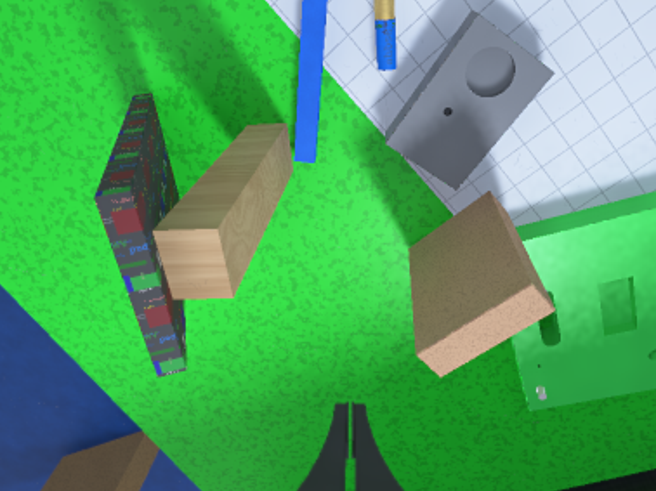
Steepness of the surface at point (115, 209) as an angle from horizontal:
22°
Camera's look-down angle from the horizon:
60°
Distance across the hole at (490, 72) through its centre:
3.3 cm
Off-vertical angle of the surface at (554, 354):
89°
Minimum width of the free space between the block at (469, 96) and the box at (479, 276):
3.0 cm
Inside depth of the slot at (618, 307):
1.1 cm
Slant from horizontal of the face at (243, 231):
90°
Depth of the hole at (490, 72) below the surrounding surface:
0.7 cm
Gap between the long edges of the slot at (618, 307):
2.8 cm
